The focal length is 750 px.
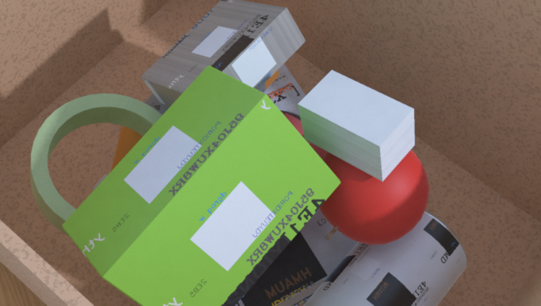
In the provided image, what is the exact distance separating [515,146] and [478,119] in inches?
1.26

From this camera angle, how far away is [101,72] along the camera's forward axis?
64.7 centimetres

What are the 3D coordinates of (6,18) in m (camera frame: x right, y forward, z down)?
(-0.185, 0.526, -0.094)

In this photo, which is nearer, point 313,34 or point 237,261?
point 237,261

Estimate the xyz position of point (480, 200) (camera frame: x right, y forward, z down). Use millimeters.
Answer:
(166, 594, 38)

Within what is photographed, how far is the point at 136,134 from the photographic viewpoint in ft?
1.696

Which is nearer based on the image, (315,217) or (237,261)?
(237,261)

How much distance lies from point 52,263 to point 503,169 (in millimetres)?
347

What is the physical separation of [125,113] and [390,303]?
0.207 meters

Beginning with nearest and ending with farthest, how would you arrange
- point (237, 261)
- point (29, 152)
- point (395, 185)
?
point (237, 261) < point (395, 185) < point (29, 152)

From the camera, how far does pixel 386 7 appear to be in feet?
1.722

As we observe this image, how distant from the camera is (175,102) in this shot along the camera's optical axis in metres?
0.428

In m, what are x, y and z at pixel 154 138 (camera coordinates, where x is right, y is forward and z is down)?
(-0.064, 0.417, -0.008)

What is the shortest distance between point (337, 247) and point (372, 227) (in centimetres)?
10.0

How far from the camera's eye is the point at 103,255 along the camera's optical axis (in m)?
0.378

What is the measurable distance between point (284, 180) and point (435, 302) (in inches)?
5.77

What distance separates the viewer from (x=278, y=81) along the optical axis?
23.86 inches

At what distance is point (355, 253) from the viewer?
0.489 metres

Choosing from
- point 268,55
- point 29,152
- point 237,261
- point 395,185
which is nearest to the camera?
point 237,261

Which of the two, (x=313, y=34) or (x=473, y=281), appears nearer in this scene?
(x=473, y=281)

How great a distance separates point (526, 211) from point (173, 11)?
1.136 ft

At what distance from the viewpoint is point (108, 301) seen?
555 millimetres

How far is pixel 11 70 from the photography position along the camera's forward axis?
565 millimetres
